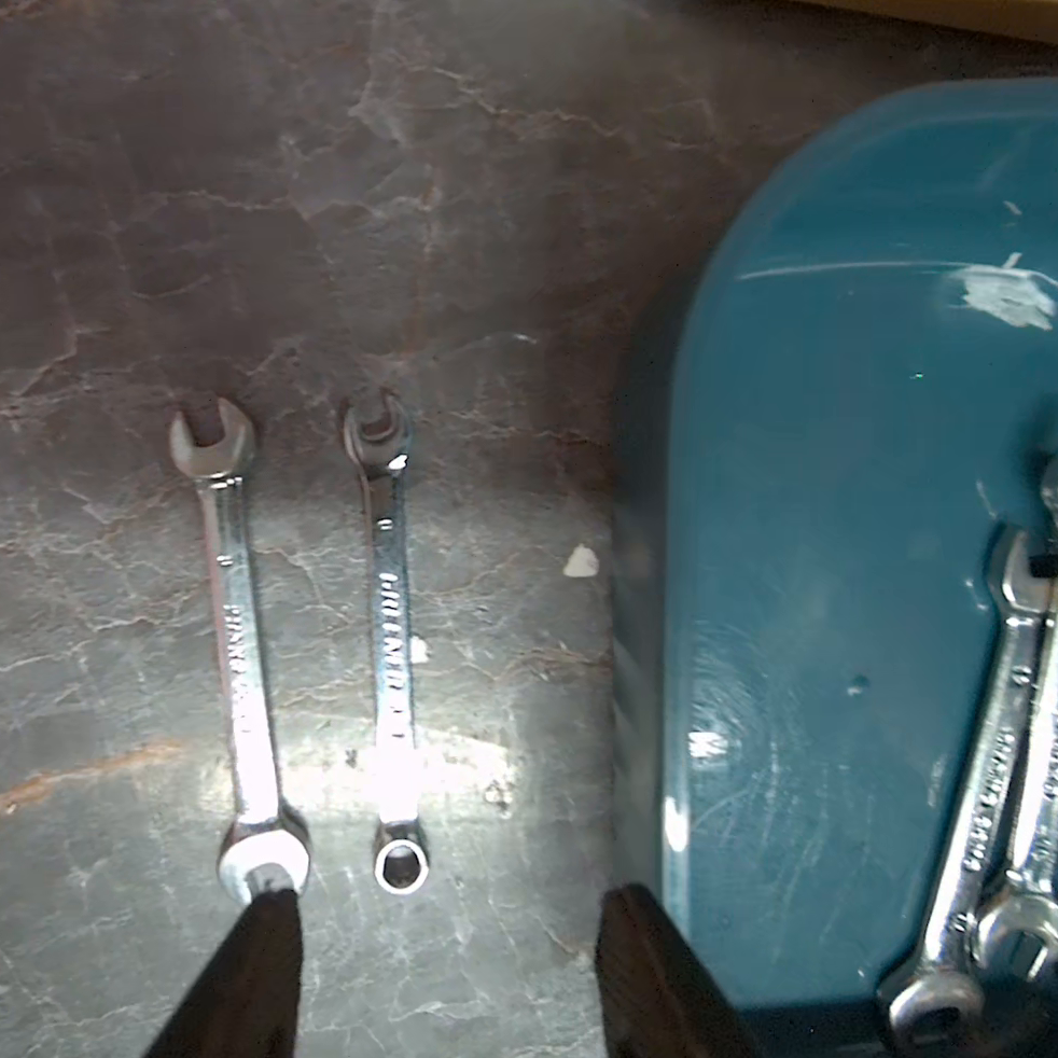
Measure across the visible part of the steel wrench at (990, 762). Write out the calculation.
Physical size ≈ 12.8 cm
Endpoints: (921, 1030), (1039, 578)
Size in pixels = √((1039 − 921)² + (1030 − 578)²) = 467 px
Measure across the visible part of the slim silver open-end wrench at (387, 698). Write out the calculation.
Physical size ≈ 11.7 cm
Endpoints: (376, 417), (395, 893)
Size in pixels = √((395 − 376)² + (893 − 417)²) = 476 px
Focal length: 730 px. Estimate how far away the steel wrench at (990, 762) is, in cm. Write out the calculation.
Distance = focal length × physical size / size in pixels = 730 × 12.8 / 467 = 20.0 cm
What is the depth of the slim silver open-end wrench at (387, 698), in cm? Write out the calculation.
Distance = focal length × physical size / size in pixels = 730 × 11.7 / 476 = 17.9 cm
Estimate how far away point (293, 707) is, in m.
0.19
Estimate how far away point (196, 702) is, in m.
0.18
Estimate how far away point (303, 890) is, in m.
0.19
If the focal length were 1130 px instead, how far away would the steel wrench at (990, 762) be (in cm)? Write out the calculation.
Distance = focal length × physical size / size in pixels = 1130 × 12.8 / 467 = 31.0 cm
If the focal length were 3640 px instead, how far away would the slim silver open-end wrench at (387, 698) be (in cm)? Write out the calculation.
Distance = focal length × physical size / size in pixels = 3640 × 11.7 / 476 = 89.5 cm
